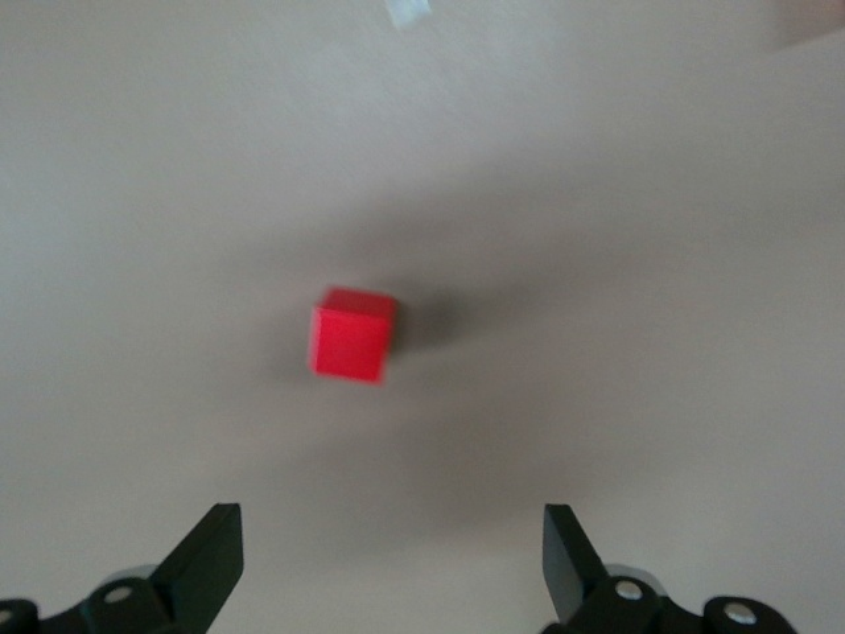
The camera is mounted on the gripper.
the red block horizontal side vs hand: left
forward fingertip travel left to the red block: 6.9 inches
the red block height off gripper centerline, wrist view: up by 1.9 inches
